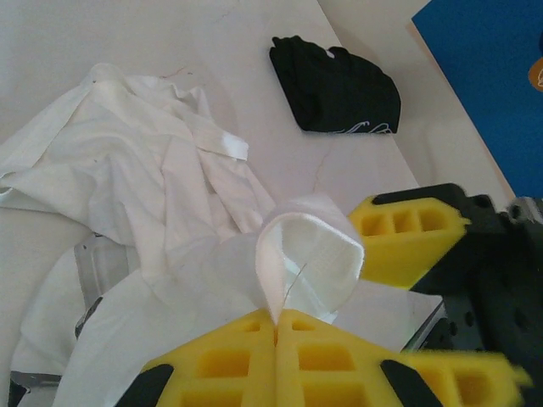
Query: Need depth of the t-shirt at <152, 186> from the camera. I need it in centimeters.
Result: approx. 31.1 cm
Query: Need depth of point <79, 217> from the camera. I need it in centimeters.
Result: approx. 30.5 cm
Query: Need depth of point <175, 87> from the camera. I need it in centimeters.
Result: approx. 42.1 cm
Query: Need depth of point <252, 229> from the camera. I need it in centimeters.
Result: approx. 38.1 cm
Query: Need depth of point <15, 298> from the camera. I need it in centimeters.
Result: approx. 26.1 cm
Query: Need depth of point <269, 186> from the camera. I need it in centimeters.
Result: approx. 45.2 cm
